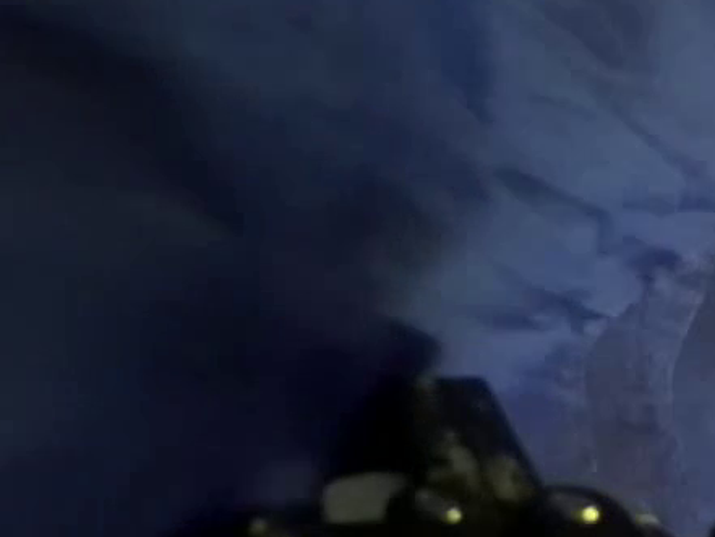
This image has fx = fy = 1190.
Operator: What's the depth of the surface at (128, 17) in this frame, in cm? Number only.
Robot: 12.0
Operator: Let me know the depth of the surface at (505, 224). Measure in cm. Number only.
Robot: 15.8
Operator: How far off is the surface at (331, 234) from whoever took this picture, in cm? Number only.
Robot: 14.5
